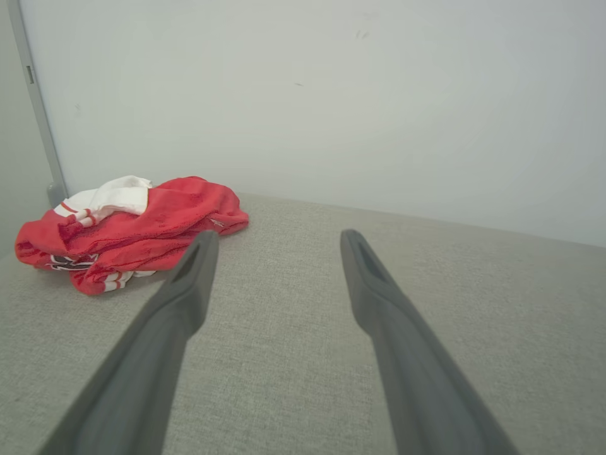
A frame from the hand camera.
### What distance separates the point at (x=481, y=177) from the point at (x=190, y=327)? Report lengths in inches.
Approx. 27.1 inches

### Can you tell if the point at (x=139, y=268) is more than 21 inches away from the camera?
No

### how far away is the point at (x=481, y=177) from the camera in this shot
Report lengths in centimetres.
Approx. 63.1 centimetres

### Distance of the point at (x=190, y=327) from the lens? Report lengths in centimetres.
Approx. 8.0 centimetres

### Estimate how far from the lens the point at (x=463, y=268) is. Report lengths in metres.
Approx. 0.356 metres

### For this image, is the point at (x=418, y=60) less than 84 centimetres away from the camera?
Yes

